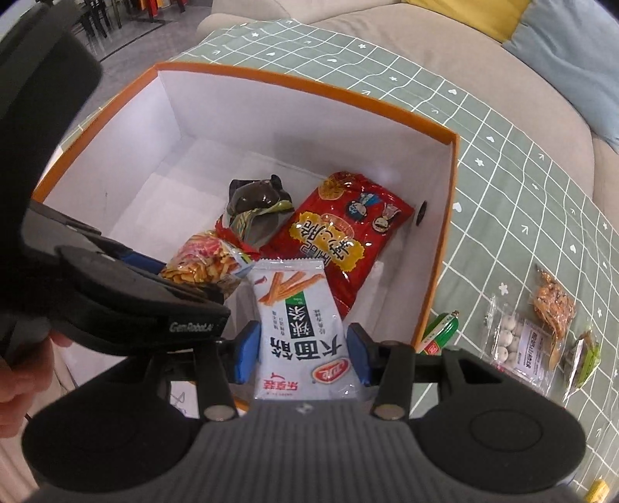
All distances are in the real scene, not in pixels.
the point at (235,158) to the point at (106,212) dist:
6.0 inches
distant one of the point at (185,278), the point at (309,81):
the point at (309,81)
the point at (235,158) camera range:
11.7 inches
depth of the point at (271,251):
9.4 inches
